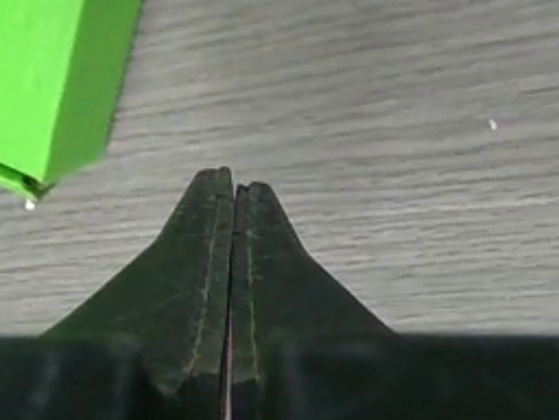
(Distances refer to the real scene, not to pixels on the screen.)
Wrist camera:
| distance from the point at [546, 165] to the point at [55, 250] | 123 mm |
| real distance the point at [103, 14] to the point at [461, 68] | 75 mm |
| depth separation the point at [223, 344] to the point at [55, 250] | 136 mm |
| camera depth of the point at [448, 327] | 206 mm |
